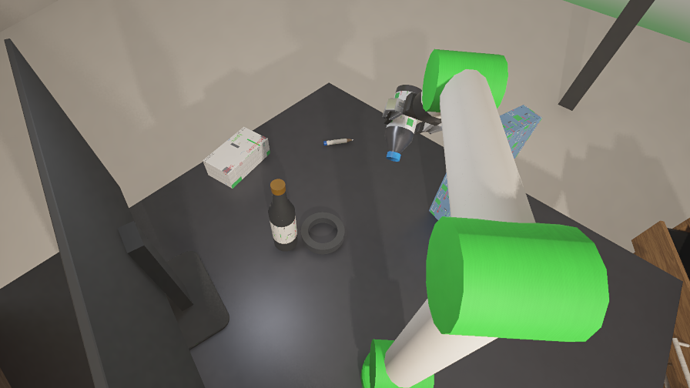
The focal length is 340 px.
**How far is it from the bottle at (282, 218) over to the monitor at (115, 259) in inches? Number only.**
13.3

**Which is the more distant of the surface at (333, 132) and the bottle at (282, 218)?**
surface at (333, 132)

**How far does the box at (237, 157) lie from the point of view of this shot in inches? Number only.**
37.3

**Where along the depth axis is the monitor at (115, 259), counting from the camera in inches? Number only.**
17.5

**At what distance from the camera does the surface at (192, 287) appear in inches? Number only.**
30.2

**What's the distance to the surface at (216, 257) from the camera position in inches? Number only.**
32.6

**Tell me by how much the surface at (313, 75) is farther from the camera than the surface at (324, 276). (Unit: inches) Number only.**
70.8

